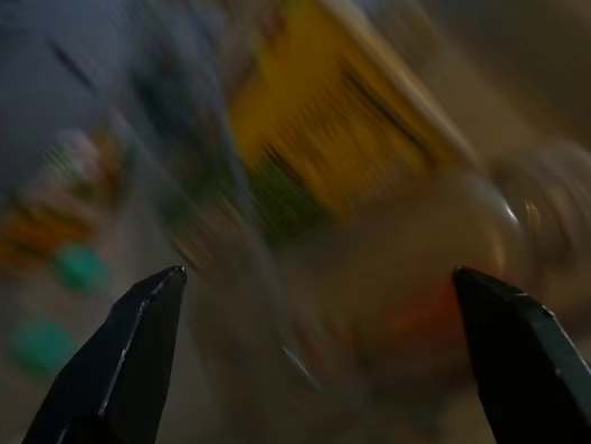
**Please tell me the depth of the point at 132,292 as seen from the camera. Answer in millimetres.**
Its depth is about 93 mm.

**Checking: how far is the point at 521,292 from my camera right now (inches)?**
Estimated at 3.4 in.

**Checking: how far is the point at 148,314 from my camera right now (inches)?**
Roughly 3.3 in.

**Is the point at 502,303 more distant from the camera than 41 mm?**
yes

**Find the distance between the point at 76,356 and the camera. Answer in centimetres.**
7.3 cm or so.

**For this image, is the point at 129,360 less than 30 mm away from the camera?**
no

